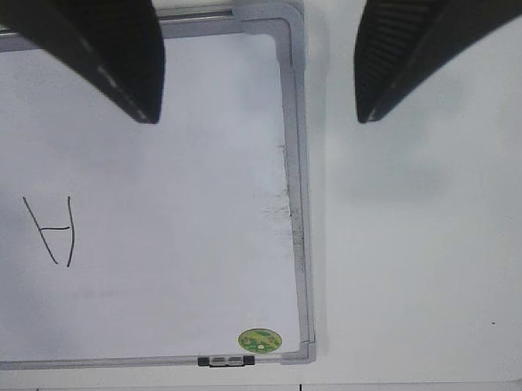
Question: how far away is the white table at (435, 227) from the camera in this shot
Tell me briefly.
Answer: 16.3 inches.

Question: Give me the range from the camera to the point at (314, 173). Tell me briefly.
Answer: About 14.9 inches from the camera.

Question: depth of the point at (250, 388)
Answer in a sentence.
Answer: The camera is 23.5 inches from the point at (250, 388).

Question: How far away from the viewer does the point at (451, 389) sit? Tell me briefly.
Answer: About 22.6 inches from the camera.

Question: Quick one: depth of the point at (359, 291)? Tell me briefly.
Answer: Roughly 18.7 inches.

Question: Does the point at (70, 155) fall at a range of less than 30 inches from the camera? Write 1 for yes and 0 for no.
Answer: 1

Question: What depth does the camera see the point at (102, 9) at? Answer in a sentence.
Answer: The camera is 3.2 inches from the point at (102, 9).

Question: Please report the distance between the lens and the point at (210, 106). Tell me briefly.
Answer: 13.4 inches or so.

